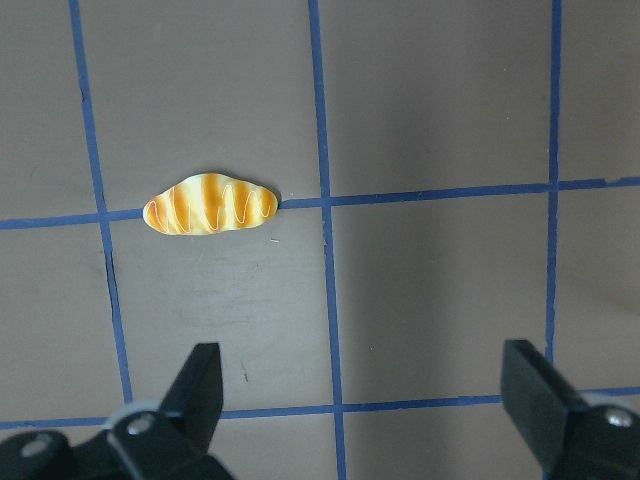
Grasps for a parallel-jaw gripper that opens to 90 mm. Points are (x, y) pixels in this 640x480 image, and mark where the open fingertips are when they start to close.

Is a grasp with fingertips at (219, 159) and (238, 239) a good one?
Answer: Yes

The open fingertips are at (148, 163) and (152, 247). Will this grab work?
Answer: No

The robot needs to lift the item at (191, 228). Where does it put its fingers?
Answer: [[212, 163], [215, 240]]

